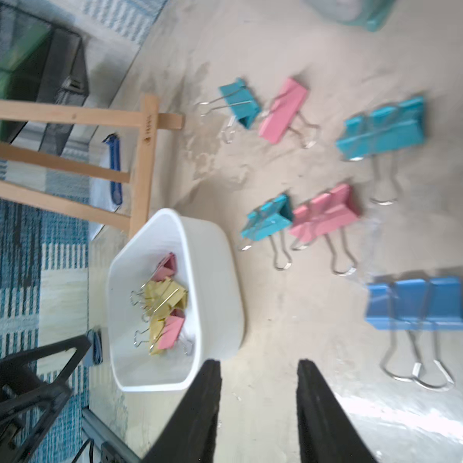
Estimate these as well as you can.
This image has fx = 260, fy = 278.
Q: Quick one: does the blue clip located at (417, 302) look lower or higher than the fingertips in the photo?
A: Higher.
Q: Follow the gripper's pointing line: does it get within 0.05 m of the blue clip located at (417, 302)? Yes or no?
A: no
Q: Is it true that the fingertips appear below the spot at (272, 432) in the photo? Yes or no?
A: No.
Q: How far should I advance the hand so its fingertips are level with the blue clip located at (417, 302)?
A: About 0.057 m.
